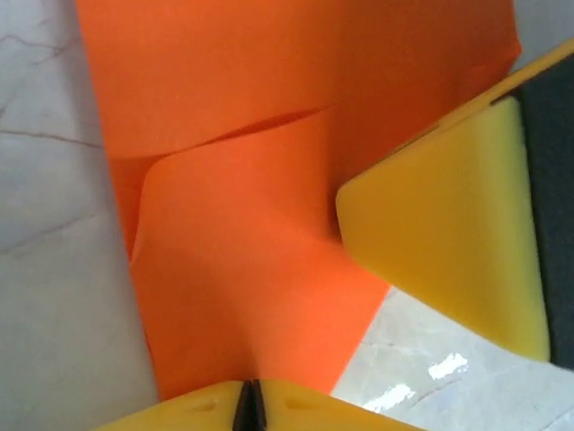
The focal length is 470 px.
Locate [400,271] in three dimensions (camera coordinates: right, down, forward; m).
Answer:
(0.019, 0.009, 0.080)

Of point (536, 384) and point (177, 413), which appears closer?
point (177, 413)

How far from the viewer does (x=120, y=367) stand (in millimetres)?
77

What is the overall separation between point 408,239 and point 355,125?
0.092 ft

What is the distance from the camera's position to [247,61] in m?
0.079

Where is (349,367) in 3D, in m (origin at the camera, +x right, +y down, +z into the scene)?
(0.014, 0.034, 0.106)

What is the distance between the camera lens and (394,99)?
98mm

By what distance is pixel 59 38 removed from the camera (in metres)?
0.063

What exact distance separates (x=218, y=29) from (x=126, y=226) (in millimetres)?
35

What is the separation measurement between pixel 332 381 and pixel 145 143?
0.066m

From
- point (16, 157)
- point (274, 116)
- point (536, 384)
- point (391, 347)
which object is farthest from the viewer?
point (536, 384)

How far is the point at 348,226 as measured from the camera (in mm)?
90

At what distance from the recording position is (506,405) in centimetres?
14.4

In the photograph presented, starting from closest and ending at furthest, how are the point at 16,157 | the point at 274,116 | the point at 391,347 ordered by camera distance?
the point at 16,157 < the point at 274,116 < the point at 391,347

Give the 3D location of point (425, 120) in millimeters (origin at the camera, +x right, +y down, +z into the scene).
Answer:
(29, -20, 103)

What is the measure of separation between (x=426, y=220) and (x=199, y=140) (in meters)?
0.038

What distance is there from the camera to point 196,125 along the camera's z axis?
0.250ft

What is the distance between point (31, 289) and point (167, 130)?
32mm

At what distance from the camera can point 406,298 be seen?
11.2 centimetres

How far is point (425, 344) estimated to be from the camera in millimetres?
118

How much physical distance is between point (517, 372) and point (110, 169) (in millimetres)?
132

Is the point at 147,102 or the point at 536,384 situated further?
the point at 536,384

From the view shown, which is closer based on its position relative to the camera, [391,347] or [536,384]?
[391,347]
